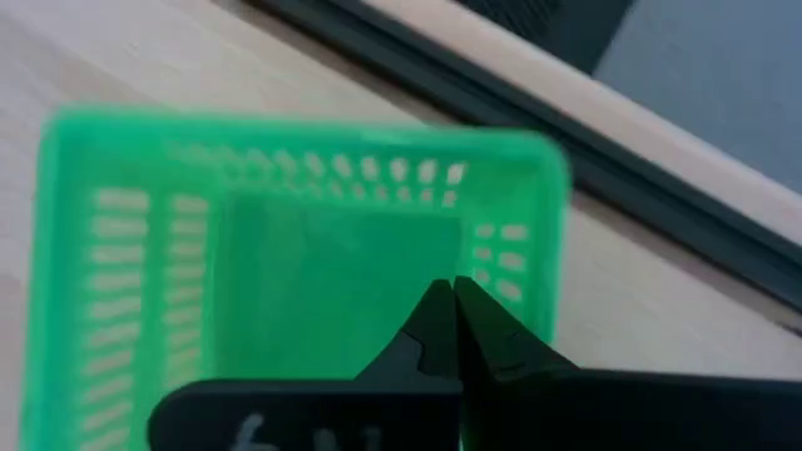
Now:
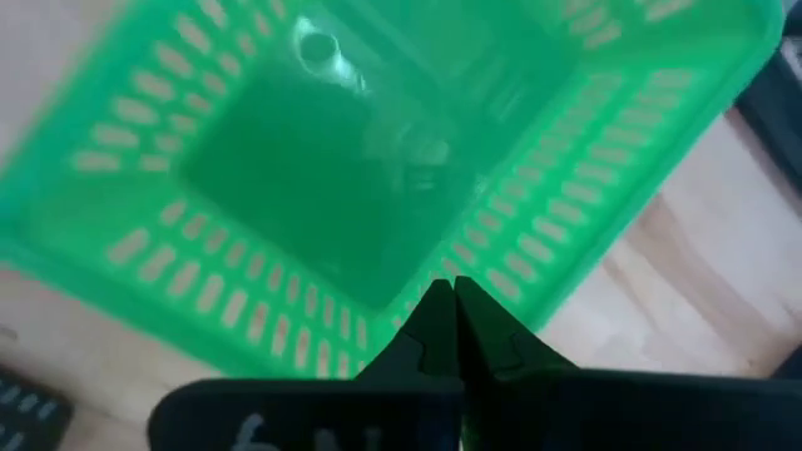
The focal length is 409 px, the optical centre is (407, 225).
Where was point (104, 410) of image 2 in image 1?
out of view
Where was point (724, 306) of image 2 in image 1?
out of view
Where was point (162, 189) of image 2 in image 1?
out of view
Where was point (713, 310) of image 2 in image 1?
out of view
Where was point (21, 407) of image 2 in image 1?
out of view
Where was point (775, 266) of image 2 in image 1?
out of view
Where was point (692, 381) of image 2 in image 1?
on the gripper
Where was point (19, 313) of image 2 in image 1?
out of view
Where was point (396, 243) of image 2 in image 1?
out of view
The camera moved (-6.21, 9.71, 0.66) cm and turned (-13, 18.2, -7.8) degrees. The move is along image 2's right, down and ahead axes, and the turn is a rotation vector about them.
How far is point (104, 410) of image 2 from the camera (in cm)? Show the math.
Same point in image 1: out of view, so can't triangulate
Depth by eye ≈ 19.1 cm
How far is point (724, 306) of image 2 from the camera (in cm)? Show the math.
Same point in image 1: out of view, so can't triangulate
Depth by eye ≈ 26.4 cm
